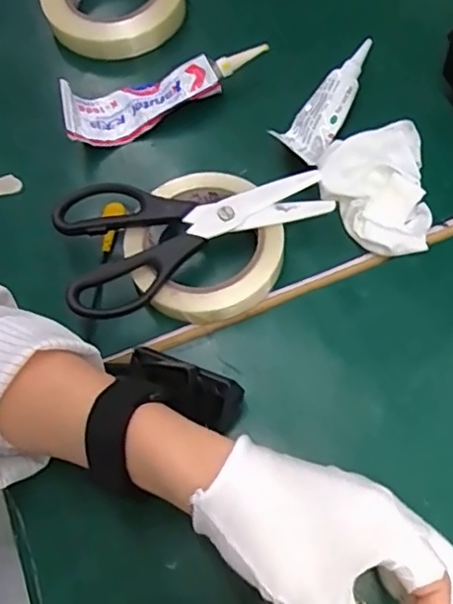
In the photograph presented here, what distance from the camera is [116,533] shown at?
35.3 centimetres

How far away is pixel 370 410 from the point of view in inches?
14.59

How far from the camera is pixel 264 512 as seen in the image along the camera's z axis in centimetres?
24.9

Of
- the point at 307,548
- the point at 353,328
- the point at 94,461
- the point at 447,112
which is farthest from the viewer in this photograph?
the point at 447,112

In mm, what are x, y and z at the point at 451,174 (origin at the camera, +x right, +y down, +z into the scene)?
(175, -98, 449)

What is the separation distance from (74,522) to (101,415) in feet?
0.349

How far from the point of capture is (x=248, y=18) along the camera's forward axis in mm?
565

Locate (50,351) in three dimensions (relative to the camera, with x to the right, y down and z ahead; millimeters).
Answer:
(-96, 28, 325)

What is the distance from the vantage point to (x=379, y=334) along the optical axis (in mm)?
387

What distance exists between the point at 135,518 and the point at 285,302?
0.173m

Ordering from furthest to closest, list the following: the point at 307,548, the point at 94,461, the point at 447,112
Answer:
1. the point at 447,112
2. the point at 94,461
3. the point at 307,548

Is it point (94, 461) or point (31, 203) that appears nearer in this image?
point (94, 461)

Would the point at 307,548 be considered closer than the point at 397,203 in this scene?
Yes

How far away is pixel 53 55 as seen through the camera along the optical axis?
0.547 meters

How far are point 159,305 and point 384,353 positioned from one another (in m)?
0.154

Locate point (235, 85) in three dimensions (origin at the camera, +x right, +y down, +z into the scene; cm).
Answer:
(0.9, -17.9, 49.4)

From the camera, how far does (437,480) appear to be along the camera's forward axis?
1.139ft

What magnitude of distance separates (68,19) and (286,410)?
1.306ft

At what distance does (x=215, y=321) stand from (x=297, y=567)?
19.6 centimetres

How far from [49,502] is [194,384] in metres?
0.123

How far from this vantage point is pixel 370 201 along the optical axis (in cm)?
39.9

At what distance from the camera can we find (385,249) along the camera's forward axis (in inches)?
15.90

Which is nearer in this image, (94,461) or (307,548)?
(307,548)
